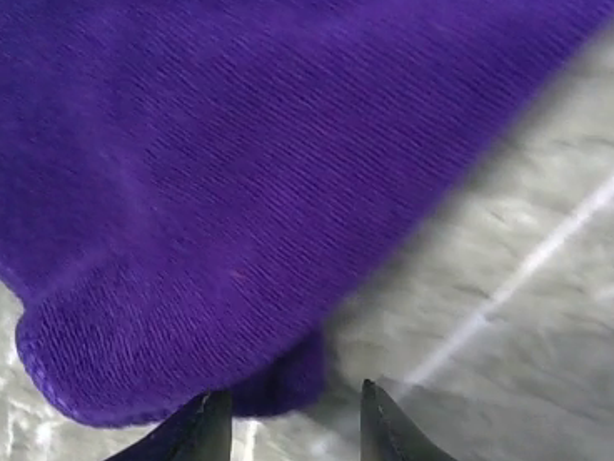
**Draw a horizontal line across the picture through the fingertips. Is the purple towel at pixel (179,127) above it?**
Yes.

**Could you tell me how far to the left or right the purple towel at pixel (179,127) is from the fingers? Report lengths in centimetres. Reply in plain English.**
2 cm to the left or so.

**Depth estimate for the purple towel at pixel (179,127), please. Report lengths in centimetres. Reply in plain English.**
I'd estimate 14 cm.

